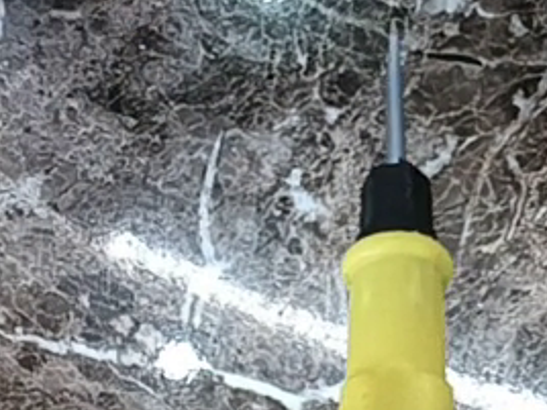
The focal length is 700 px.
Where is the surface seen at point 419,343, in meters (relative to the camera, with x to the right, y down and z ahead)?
(0.021, 0.021, 0.102)

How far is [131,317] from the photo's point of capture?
26.8 cm

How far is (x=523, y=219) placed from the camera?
20.1cm

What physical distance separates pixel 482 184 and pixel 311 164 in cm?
5.6

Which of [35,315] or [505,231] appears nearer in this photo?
[505,231]

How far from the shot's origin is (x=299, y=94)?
0.747 ft

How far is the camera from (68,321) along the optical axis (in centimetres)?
28.3

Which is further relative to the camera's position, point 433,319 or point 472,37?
point 472,37

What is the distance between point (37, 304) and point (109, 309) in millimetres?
40

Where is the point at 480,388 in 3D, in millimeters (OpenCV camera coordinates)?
(64, 60, 213)

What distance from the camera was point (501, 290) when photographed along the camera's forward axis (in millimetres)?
207

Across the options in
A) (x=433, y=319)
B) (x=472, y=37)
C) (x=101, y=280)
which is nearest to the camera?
(x=433, y=319)

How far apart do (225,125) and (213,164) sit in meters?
0.014

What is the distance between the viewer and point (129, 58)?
256 millimetres

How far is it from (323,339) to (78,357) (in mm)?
111

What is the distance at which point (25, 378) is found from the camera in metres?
0.299

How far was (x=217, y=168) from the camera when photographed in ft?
0.800

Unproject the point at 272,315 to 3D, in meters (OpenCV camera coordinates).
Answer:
(-0.001, 0.038, 0.241)

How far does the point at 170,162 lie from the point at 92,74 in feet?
0.162

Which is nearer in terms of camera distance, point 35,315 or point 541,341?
point 541,341

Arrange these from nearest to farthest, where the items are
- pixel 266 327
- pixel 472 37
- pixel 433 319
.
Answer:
pixel 433 319, pixel 472 37, pixel 266 327

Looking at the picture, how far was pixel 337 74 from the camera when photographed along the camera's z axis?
0.221 m
